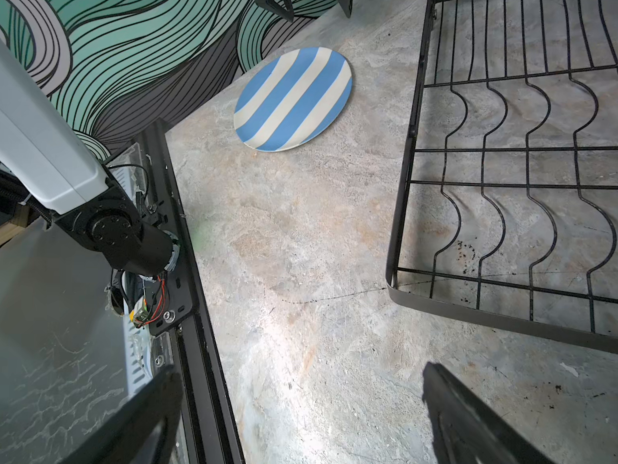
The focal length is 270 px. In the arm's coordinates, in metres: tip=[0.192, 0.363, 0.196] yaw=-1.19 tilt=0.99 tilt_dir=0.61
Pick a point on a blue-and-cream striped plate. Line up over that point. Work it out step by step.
Blue-and-cream striped plate: pixel (294, 97)
Spot straight below the gripper: (364, 380)
Error right in the image: about -0.069 m
Error up in the image: about 0.380 m
Image right, in the arm's axes = (cos(yaw), sin(yaw)) = (cos(-1.19), sin(-1.19)) = (0.372, -0.928)
Image up, in the arm's axes = (-sin(yaw), cos(yaw)) = (0.928, 0.372)
Move = error right * image right + error up * image up = -0.069 * (0.372, -0.928) + 0.380 * (0.928, 0.372) = (0.327, 0.205) m
Goal = tip + move = (0.192, 0.363) + (0.327, 0.205) = (0.519, 0.568) m
Distance to move = sqrt(0.327^2 + 0.205^2) = 0.386 m
Lined up before the move (within 0.02 m)? 0.386 >= 0.02, so no
